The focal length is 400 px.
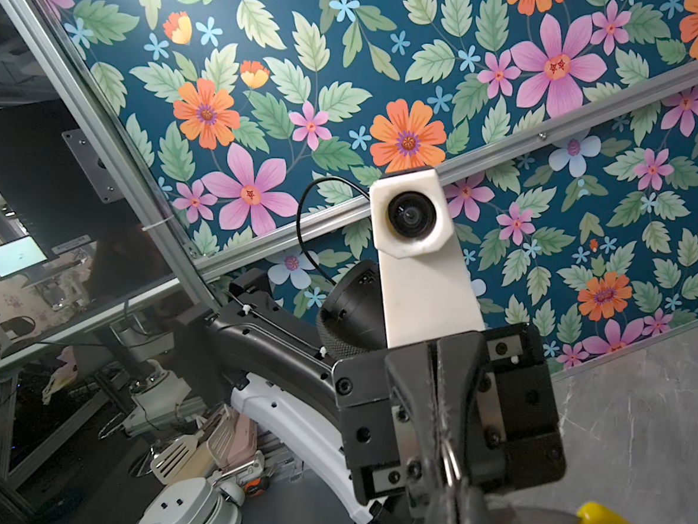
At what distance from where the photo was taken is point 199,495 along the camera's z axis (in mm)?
704

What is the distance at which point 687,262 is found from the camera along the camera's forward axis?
0.606m

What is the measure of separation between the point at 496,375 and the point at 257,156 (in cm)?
57.1

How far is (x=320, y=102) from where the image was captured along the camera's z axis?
634 millimetres

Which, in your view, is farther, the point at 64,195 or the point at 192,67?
the point at 64,195

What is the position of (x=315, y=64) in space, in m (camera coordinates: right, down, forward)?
(-0.039, -0.266, 0.620)

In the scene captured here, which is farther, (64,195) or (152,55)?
(64,195)

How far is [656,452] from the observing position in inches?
16.99

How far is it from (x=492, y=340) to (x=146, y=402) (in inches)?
51.01

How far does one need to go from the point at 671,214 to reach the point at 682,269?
10.8 cm

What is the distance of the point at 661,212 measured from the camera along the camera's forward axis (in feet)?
1.939

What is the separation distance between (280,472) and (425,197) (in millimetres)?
753

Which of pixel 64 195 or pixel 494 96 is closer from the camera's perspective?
pixel 494 96

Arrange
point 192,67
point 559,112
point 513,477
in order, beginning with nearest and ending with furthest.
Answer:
1. point 513,477
2. point 559,112
3. point 192,67

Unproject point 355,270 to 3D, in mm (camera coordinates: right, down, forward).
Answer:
(7, 6, 281)

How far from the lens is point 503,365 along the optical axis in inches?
7.24

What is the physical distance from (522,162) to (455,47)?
19.2cm

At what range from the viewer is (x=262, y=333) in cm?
38.3

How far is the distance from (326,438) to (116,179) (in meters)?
0.479

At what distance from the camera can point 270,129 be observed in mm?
658

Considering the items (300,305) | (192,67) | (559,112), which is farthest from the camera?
(300,305)

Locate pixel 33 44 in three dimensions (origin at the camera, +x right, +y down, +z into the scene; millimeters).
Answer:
(-376, -252, 638)

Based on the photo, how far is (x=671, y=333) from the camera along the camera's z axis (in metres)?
0.590
